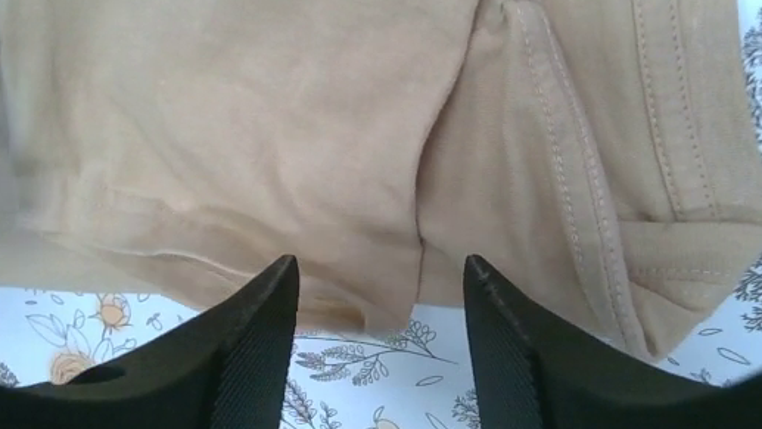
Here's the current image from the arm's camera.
The tan cloth at (376, 55) lies roughly 2.9 in from the fingertips.
